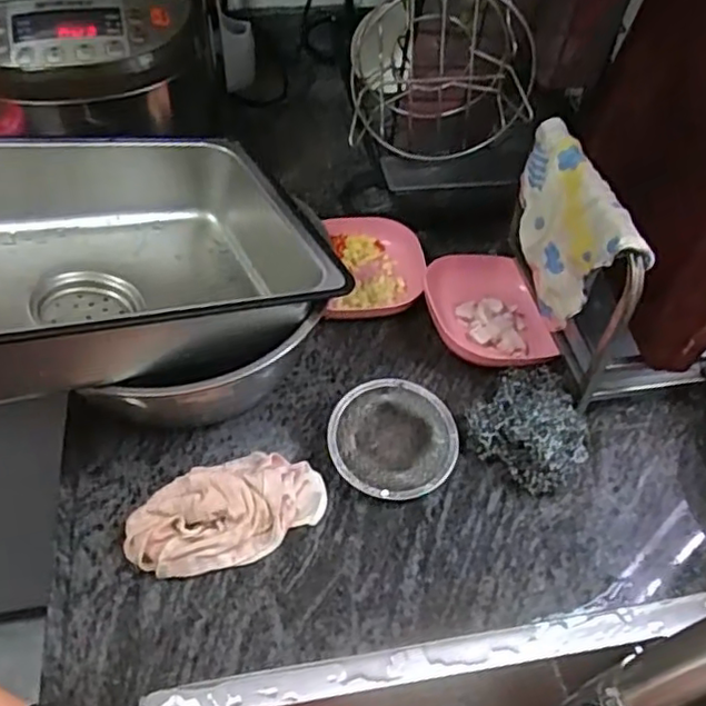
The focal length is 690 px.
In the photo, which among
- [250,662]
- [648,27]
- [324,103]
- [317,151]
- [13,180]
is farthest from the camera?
[324,103]

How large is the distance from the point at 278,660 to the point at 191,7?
604mm

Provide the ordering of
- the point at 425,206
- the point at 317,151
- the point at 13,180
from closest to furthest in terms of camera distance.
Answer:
1. the point at 13,180
2. the point at 425,206
3. the point at 317,151

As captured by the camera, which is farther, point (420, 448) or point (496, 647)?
point (420, 448)

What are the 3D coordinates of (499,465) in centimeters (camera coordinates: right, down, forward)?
(12.7, 9.7, 59.4)

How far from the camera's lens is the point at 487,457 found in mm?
594

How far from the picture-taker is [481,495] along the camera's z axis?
575 millimetres

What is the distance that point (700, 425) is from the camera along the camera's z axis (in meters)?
0.64

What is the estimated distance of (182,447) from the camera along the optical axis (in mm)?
588

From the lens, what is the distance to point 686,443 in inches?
24.65

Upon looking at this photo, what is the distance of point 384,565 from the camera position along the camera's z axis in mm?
531

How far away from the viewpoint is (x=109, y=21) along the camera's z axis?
2.118 ft

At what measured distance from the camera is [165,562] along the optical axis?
0.51 metres

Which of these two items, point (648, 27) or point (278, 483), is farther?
point (648, 27)

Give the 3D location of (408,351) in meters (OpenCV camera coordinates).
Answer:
(0.055, -0.001, 0.677)

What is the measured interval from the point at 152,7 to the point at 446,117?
0.31m

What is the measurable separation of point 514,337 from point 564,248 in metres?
0.11

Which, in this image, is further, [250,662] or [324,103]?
[324,103]

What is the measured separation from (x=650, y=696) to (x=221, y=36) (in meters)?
0.78

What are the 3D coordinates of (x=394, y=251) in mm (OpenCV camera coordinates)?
(45, -112, 764)

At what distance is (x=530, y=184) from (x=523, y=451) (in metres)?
0.25

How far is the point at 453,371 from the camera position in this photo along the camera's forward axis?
2.168 feet

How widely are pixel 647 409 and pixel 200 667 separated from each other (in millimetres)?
449
